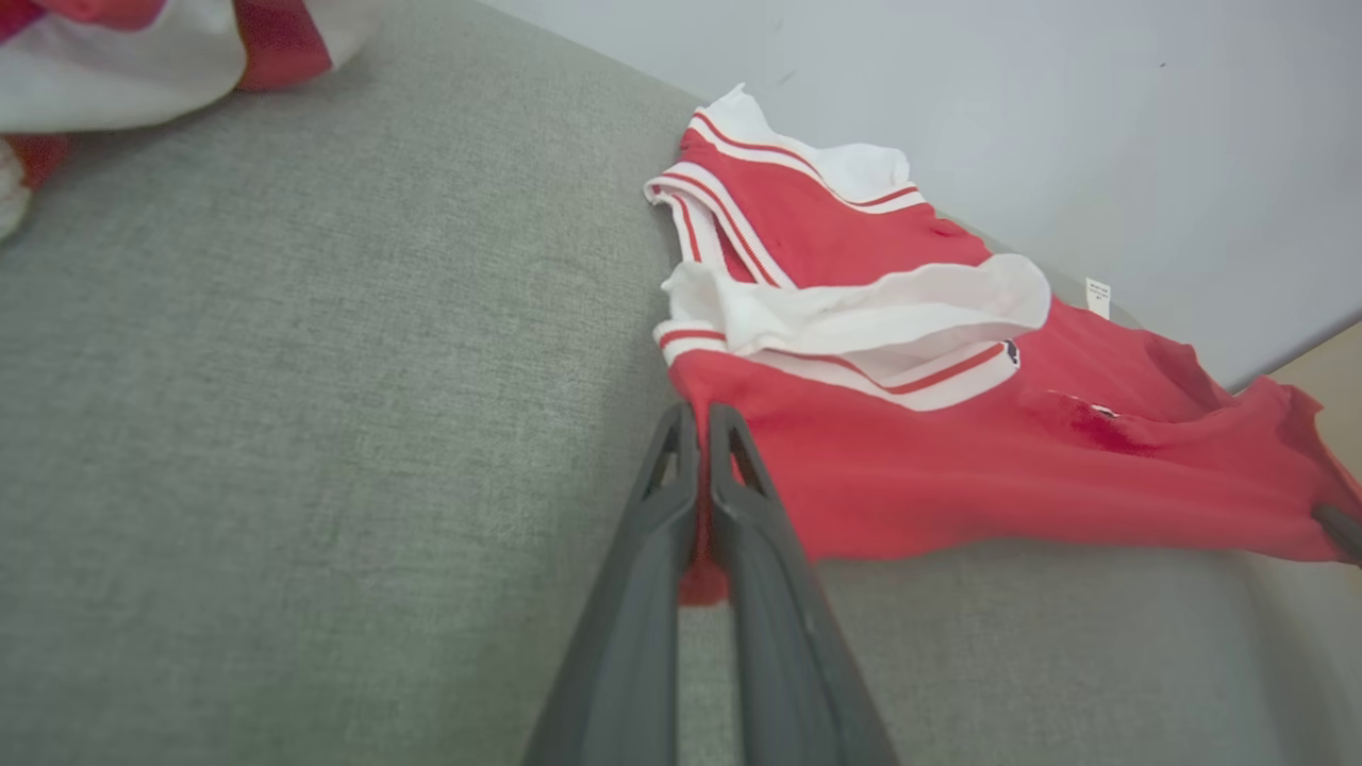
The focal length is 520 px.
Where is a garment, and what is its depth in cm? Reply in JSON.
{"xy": [966, 416], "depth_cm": 18.4}
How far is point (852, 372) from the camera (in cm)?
15.9
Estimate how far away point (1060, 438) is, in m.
0.218
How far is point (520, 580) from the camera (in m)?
0.109
